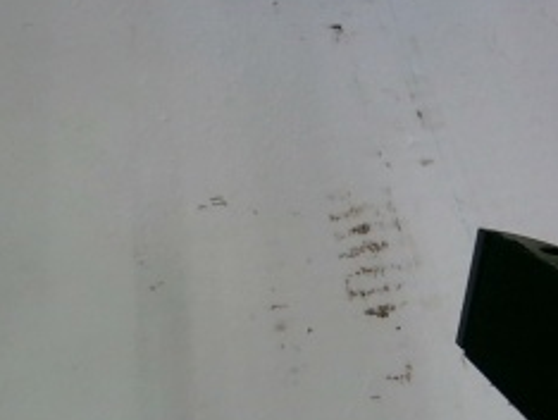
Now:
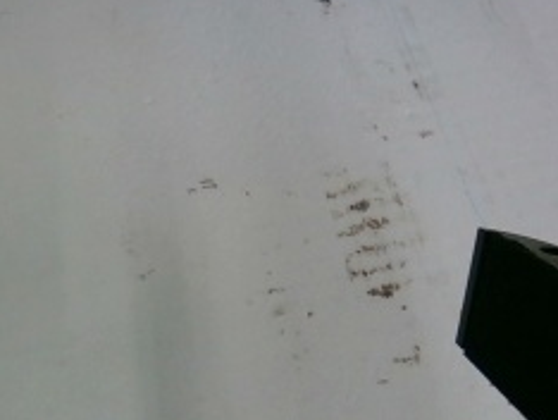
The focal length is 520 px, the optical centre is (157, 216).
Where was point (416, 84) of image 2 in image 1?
[419, 113]
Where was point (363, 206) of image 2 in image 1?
[364, 229]
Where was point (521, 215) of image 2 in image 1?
hidden
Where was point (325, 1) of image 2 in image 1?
[337, 28]
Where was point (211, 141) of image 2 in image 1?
[221, 160]
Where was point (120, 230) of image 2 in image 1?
[132, 242]
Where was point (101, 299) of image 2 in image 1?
[112, 308]
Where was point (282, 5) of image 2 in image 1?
[295, 30]
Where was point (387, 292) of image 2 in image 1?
[383, 312]
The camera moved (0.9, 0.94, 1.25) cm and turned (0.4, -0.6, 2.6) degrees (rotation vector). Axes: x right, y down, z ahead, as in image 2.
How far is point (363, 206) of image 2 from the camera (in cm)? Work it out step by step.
In image 1: (364, 229)
Lens distortion: small
With the camera's turn undone = (364, 229) rotated by (-0.4, 0.6, -2.6) degrees = (371, 223)
Parallax in y = 223 - 206 = 17 px
Pixels from centre = 223 - 216 = 7 px
Depth = (focal length · move down - pixels from centre · move ahead) / parallax = (520 · 0.94 - 7 · 1.25) / 17 = (488.8 - 8.75) / 17 = 480.05 / 17 = 28.2 cm
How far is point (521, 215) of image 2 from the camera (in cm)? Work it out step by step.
In image 1: hidden, so can't triangulate
Depth ≈ 27.2 cm
